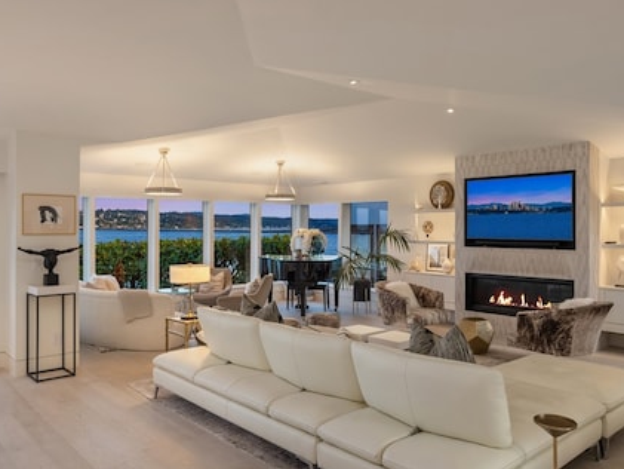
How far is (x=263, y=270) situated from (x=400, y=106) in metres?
5.64

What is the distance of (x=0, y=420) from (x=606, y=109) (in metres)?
5.85

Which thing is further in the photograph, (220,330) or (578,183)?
(578,183)

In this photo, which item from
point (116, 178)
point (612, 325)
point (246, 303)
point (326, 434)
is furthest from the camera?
point (116, 178)

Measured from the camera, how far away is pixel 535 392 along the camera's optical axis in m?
3.58

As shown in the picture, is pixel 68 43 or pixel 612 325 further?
pixel 612 325

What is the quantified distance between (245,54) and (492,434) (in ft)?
10.7

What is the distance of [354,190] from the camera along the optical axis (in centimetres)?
1084

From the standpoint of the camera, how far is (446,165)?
8.76m

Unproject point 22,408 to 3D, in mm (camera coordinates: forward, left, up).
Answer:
(4481, 2618, -1579)

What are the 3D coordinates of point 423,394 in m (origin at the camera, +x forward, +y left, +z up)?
(2.78, -0.61, -0.88)

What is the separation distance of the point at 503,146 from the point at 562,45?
4.20 meters

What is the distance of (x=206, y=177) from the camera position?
10369mm

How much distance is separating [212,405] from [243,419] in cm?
43

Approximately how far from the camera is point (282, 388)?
370 centimetres

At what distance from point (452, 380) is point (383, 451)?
553 mm

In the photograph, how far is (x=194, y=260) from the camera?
1091 cm

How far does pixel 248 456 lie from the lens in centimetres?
354

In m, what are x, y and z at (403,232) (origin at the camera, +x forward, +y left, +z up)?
(9.86, -1.76, 0.03)

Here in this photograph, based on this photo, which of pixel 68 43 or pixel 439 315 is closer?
pixel 68 43

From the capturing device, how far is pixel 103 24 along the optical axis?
3.62 meters

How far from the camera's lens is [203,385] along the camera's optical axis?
4126 millimetres

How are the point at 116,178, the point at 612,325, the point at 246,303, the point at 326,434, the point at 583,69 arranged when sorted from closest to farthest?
1. the point at 326,434
2. the point at 583,69
3. the point at 246,303
4. the point at 612,325
5. the point at 116,178
